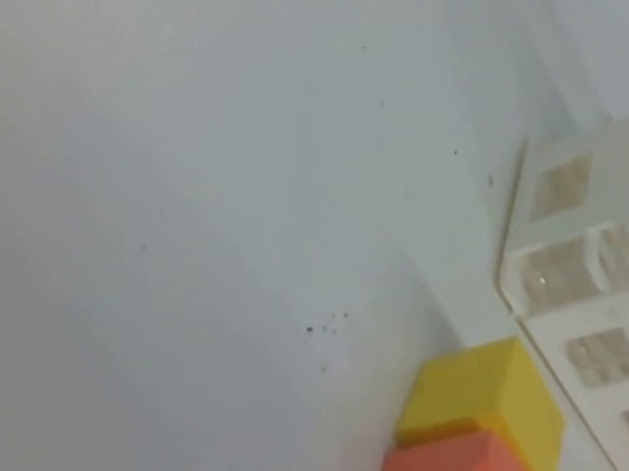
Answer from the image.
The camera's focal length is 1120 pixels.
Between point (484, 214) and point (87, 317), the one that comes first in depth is point (87, 317).
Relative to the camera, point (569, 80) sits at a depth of 23.3 in.
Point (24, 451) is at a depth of 8.4 in.
